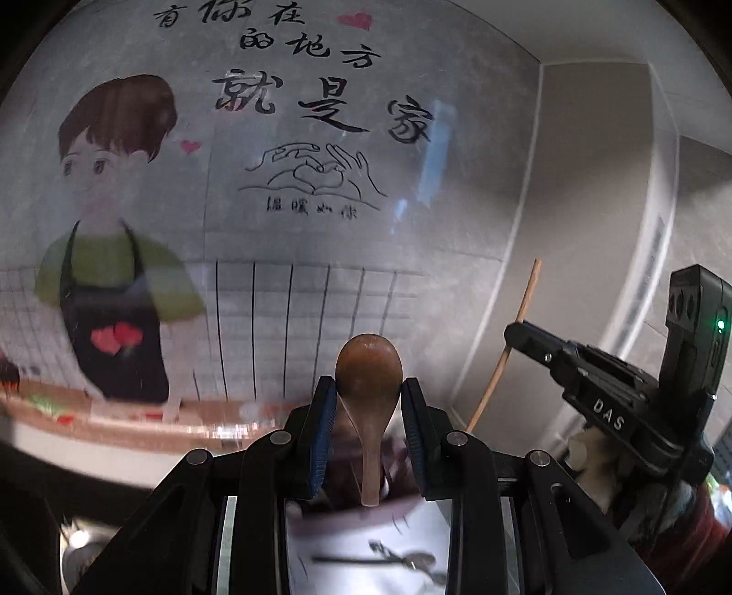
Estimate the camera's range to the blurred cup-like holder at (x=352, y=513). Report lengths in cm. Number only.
24.7
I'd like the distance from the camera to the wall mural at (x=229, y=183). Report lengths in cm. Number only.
22.5
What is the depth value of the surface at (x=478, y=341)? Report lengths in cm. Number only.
44.6
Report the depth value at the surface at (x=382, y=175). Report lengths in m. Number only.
0.273
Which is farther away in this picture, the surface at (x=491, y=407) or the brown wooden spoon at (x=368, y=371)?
surface at (x=491, y=407)
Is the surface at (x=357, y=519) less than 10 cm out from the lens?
No
